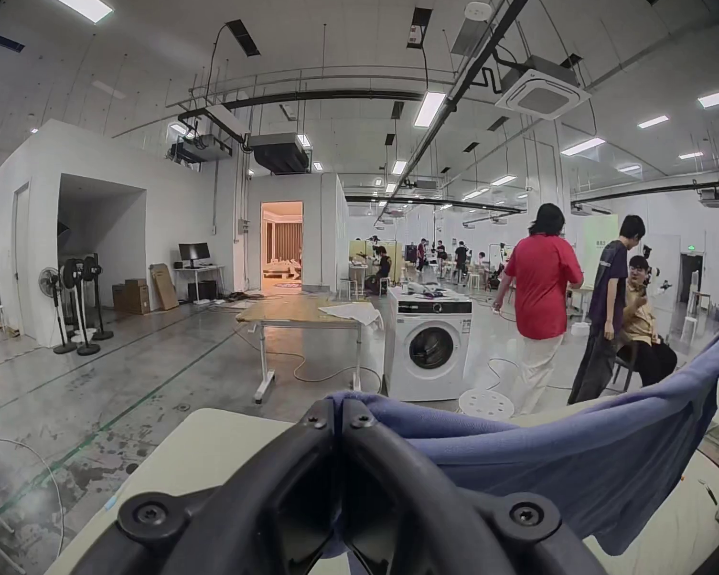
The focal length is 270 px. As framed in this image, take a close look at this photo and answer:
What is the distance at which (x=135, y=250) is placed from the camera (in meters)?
3.90

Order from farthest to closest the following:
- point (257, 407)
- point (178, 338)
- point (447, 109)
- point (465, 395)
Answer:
point (447, 109)
point (178, 338)
point (257, 407)
point (465, 395)

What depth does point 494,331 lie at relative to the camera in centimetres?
395.7

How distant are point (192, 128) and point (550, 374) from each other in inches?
258.54

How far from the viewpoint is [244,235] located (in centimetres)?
644.0

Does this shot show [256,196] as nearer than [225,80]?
No

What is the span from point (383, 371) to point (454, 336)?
93.8cm

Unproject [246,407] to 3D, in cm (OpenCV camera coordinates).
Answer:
(-85.2, 92.8, 182.0)

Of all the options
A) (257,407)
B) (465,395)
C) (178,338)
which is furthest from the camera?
(178,338)

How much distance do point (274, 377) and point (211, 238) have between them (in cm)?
488.7

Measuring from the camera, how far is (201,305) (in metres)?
4.94

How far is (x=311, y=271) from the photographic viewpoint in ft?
22.35

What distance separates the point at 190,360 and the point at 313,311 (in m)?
1.66

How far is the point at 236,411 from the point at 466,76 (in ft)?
15.37

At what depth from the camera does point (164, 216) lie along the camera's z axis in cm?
439.0

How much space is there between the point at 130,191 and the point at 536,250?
19.582 feet

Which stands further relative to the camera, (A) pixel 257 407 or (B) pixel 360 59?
(B) pixel 360 59

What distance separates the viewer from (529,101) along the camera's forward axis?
258.2 cm

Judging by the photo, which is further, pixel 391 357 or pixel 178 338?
pixel 178 338

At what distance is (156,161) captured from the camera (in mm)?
3917

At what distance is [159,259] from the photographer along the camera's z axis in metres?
4.35

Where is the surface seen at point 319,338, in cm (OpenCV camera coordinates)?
(-54.3, 69.7, 362.5)

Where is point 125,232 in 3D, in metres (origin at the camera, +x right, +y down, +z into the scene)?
(-4.466, -1.058, 3.829)
